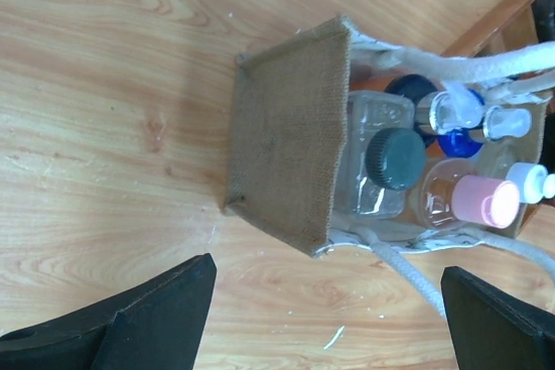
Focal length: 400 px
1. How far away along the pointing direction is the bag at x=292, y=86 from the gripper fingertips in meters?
roughly 0.156 meters
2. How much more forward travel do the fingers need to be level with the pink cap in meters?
roughly 0.084 meters
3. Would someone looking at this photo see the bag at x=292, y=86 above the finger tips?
yes
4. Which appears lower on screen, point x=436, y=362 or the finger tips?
point x=436, y=362
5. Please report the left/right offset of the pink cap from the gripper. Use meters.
right 0.093 meters
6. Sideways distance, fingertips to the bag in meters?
left 0.027 meters
